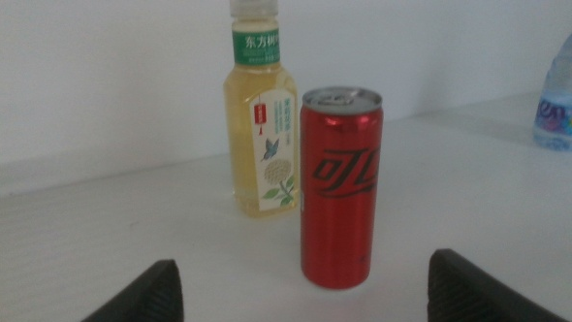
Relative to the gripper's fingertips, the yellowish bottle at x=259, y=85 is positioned 1.2 in left, 0.4 in up and 10.8 in forward.
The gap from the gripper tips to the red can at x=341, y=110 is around 6.7 in.
